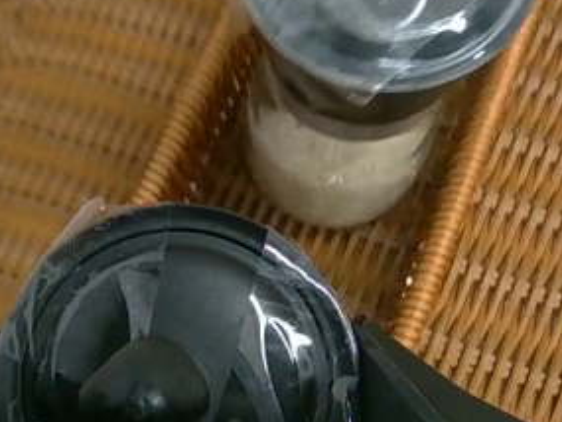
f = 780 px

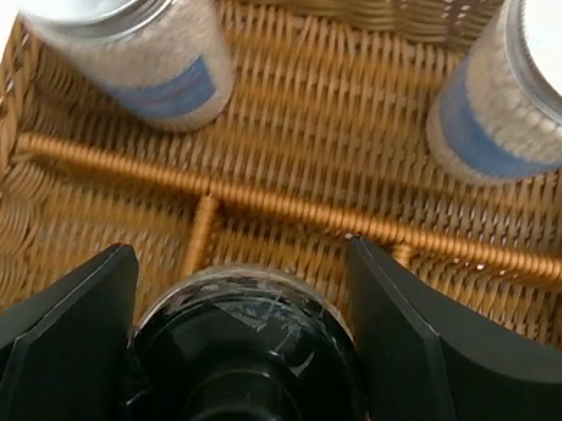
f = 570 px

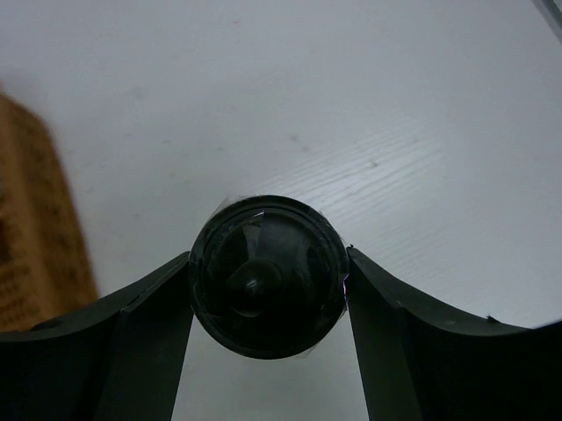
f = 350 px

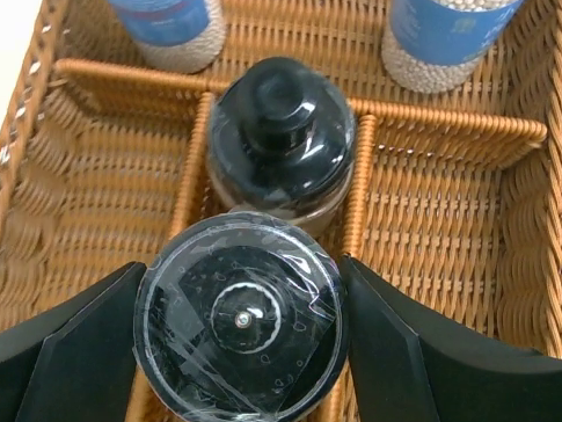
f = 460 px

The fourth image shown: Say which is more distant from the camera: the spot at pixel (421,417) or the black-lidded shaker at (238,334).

the black-lidded shaker at (238,334)

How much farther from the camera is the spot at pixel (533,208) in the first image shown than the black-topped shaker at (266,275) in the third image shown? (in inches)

6.8 in

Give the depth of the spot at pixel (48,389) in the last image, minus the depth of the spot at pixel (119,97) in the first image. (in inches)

-8.5 in

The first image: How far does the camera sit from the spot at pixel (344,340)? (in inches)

5.1 in

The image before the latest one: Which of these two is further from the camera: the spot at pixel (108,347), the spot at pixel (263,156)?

the spot at pixel (263,156)

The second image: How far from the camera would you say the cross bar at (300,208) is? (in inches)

9.2 in

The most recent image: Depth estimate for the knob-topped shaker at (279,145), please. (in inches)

6.0 in

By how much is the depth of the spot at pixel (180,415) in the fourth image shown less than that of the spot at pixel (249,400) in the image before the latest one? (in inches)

5.0 in

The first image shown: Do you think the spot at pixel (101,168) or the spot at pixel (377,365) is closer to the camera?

the spot at pixel (377,365)

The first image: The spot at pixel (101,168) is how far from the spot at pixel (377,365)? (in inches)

7.3 in

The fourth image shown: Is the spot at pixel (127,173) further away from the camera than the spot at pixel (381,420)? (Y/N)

Y

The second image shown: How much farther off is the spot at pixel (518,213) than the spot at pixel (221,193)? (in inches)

2.1 in

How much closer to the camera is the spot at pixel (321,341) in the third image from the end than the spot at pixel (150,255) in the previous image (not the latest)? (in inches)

6.4 in

